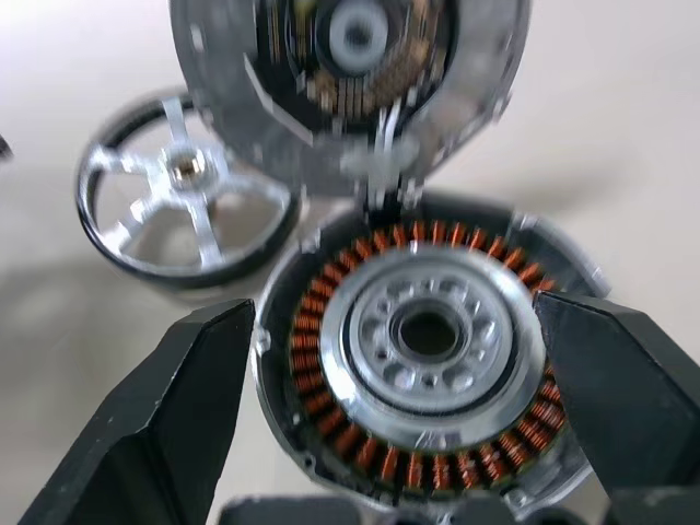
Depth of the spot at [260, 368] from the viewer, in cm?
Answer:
Estimated at 11.6 cm.
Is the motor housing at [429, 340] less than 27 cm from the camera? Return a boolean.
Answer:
True
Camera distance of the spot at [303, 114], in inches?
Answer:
Close to 4.8 in.
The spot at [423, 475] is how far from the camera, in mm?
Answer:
102 mm.
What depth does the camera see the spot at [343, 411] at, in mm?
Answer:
The spot at [343, 411] sits about 113 mm away.
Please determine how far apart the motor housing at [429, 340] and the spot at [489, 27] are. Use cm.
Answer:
Looks like 8.7 cm.
